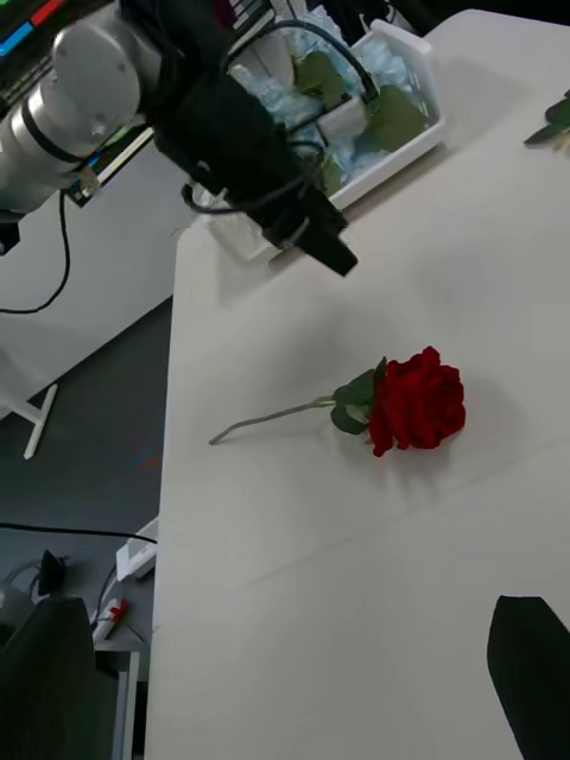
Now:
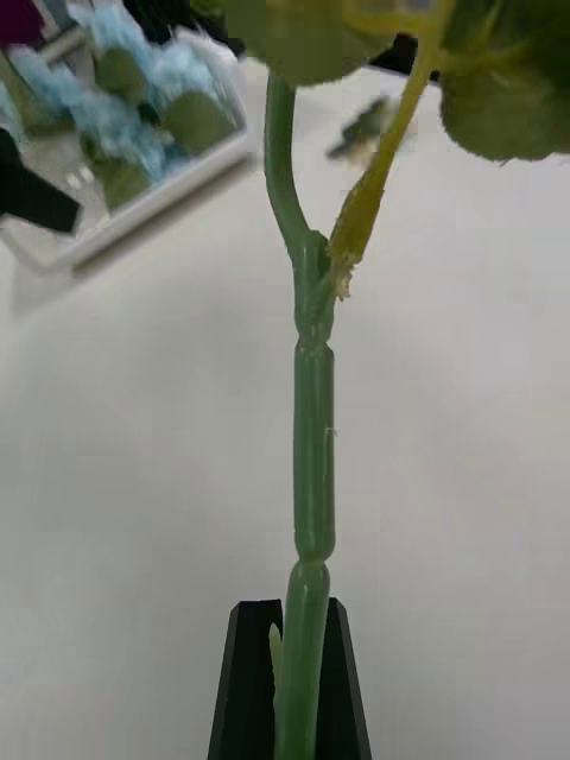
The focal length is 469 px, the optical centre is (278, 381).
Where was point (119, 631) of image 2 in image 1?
[318, 578]
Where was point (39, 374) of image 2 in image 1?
[244, 355]
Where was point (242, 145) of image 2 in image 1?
[434, 136]
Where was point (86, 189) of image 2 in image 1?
hidden
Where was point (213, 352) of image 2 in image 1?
[401, 347]
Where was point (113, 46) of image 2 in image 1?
[313, 51]
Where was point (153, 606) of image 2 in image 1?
[347, 563]
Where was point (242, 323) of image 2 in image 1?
[431, 321]
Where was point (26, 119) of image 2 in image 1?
hidden
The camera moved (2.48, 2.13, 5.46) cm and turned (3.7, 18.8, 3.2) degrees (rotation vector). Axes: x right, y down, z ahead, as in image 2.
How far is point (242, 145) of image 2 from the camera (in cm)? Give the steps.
In image 1: (434, 136)
Lens distortion: small
With the camera's turn undone = (434, 136) rotated by (-3.7, -18.8, -3.2) degrees = (261, 180)
Disparity in y = 180 - 145 = 35 px
Pixels from centre = 180 - 381 = -201 px
Depth = (focal length * move down - pixels from centre * move ahead) / disparity = (469 * 2.13 - (-201) * 5.46) / 35 = (998.97 - (-1097.46)) / 35 = 2096.43 / 35 = 59.9 cm
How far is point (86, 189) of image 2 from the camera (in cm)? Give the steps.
In image 1: hidden, so can't triangulate
Estimated depth ≈ 79.3 cm
